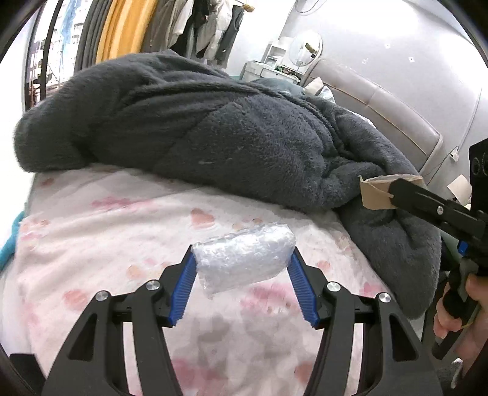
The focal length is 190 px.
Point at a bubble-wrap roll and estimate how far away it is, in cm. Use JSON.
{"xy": [244, 257], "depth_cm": 10.1}
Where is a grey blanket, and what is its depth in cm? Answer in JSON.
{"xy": [165, 114], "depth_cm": 20.6}
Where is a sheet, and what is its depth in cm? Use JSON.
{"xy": [99, 227], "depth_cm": 15.0}
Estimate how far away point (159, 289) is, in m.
0.07
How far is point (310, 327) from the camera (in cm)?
15.1
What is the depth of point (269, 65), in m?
1.94
